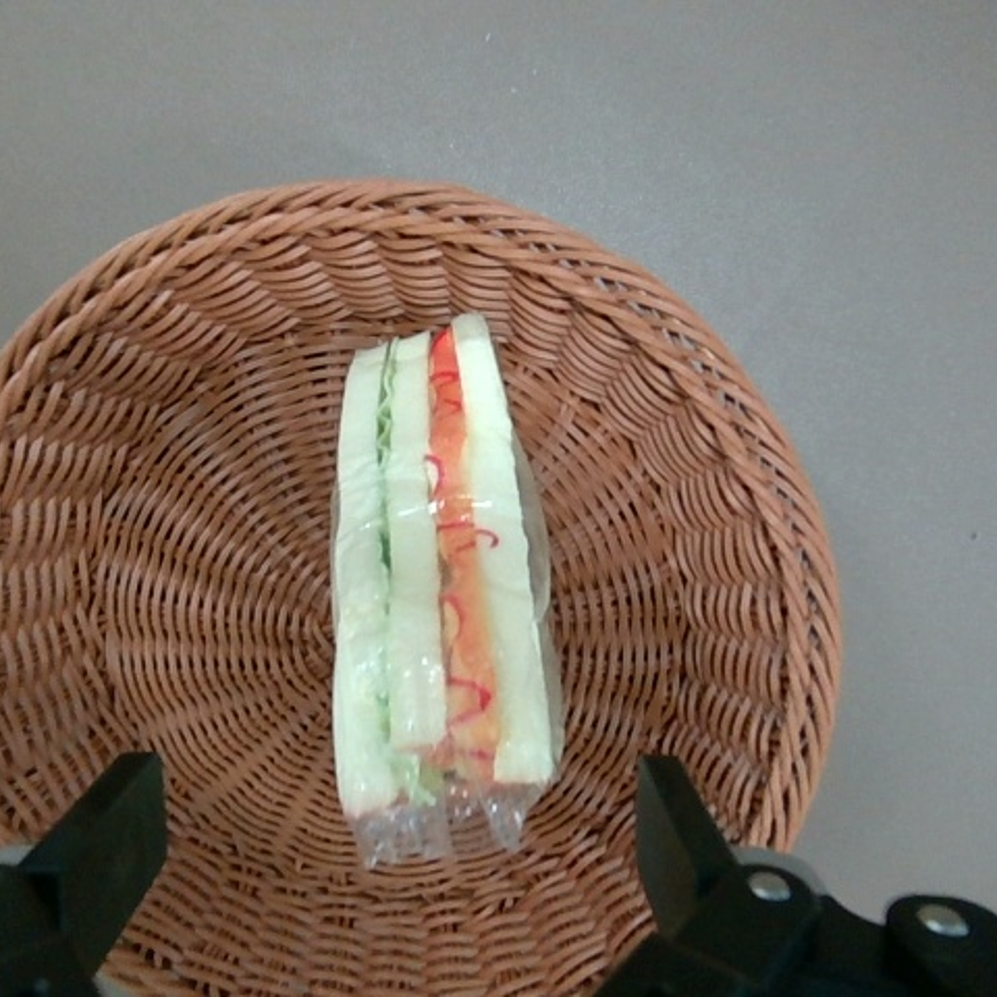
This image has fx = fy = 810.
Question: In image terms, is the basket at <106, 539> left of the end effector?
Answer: Yes

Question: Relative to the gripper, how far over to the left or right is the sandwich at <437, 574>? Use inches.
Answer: Just about 0.2 inches right.

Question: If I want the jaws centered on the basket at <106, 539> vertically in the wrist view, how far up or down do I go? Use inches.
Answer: Approximately 0.7 inches up.

